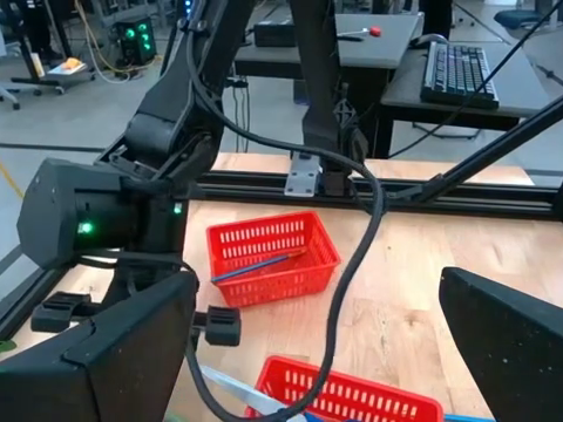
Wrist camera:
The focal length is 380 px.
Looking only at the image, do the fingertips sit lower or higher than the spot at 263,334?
higher

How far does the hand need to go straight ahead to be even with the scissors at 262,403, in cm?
15.1 cm

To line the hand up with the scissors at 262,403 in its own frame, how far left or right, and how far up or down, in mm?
left 26 mm and down 206 mm

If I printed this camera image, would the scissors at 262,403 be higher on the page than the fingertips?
no

